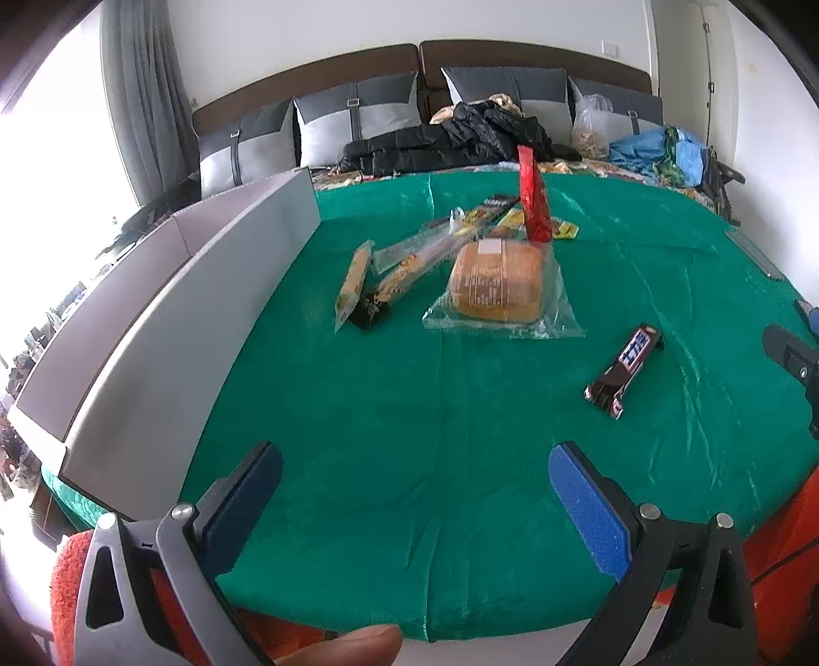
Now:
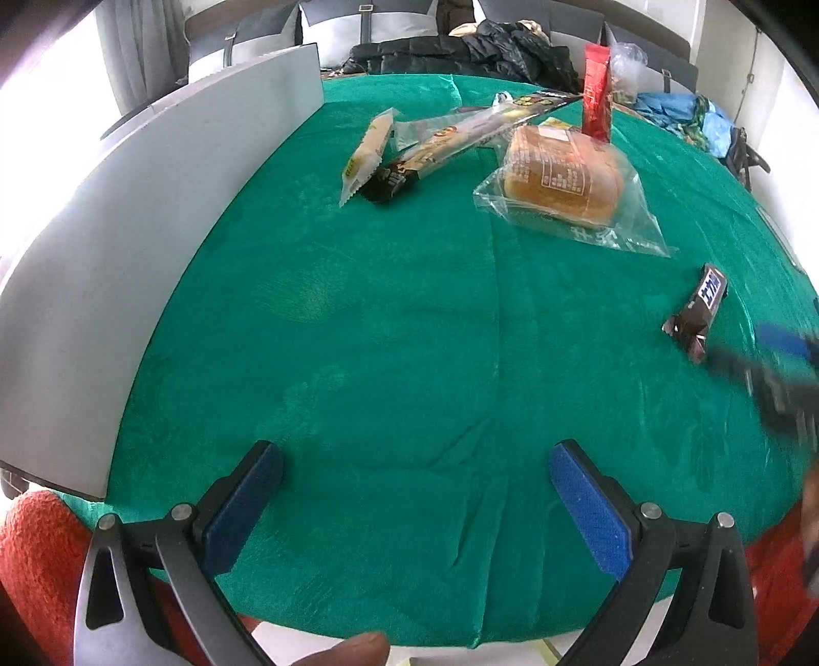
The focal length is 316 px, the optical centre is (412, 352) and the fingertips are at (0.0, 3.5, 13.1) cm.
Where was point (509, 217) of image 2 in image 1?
[456, 329]
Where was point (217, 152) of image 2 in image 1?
[240, 284]
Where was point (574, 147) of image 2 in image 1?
[504, 259]
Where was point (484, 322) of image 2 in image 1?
[430, 414]
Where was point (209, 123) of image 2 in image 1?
[231, 264]
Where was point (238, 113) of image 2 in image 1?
[251, 251]
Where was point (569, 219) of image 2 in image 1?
[494, 327]
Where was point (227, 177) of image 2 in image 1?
[250, 303]
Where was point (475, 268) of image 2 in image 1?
[426, 376]
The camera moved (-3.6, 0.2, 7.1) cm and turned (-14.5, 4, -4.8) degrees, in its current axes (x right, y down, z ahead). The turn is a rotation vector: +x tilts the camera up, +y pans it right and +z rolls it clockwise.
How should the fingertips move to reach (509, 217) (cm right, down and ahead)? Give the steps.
Same point in image 1: (456, 329)
Lens distortion: too large to triangulate
Depth by eye: about 17.2 cm
Right of the camera: about 5.9 cm
Down from the camera: about -8.2 cm
Offset = (right, down, depth) - fingertips = (5.9, -8.2, 17.2) - (0.0, 3.5, 13.1) = (5.9, -11.7, 4.1) cm
Between the fingers? no
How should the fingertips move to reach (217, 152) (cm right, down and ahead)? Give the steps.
Same point in image 1: (240, 284)
Lens distortion: too large to triangulate
Depth by eye: about 16.2 cm
Right of the camera: about -14.1 cm
Down from the camera: about -14.5 cm
Offset = (right, down, depth) - fingertips = (-14.1, -14.5, 16.2) - (0.0, 3.5, 13.1) = (-14.1, -18.0, 3.1) cm
Between the fingers? no
